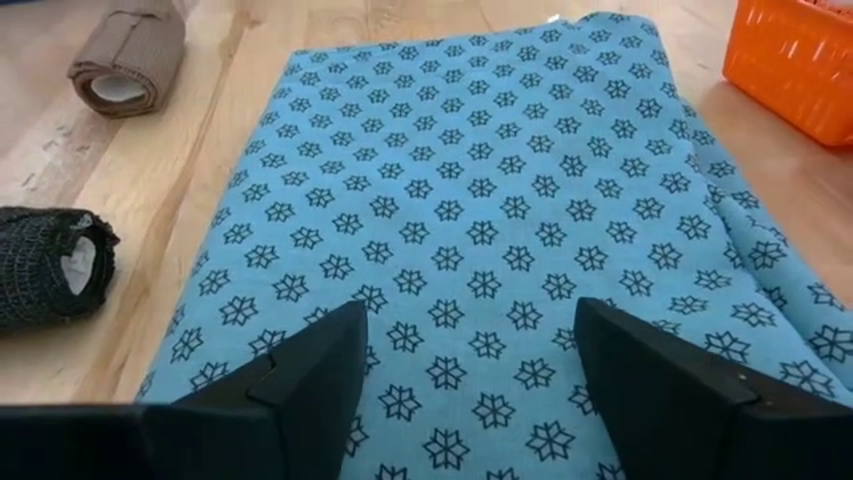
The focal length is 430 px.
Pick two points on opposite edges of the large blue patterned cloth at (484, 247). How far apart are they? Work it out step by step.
True span ~ 16.2 cm
Endpoints: (200, 252), (787, 243)
Span in the image = sqrt((787 - 200)**2 + (252 - 243)**2) = 587 px
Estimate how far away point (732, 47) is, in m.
0.252
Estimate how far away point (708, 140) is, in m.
0.163
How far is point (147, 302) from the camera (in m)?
0.146
